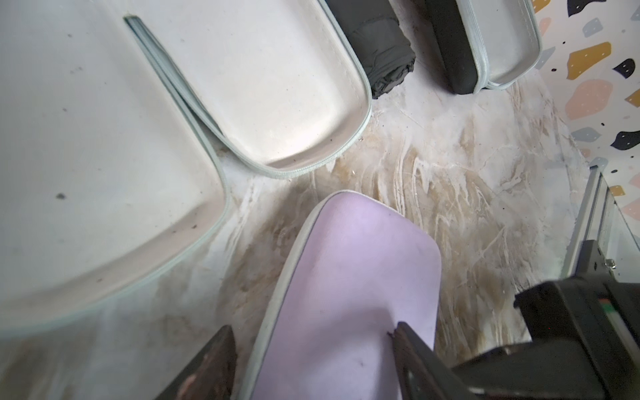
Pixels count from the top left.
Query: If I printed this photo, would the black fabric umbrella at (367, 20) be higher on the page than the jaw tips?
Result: Yes.
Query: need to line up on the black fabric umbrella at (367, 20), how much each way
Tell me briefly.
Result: Approximately 0.034 m right and 0.124 m up.
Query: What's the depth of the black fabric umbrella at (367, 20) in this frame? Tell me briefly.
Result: Its depth is about 0.145 m.
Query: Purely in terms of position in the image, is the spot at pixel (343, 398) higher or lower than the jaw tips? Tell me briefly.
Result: In the image, the spot at pixel (343, 398) appears lower than the jaw tips.
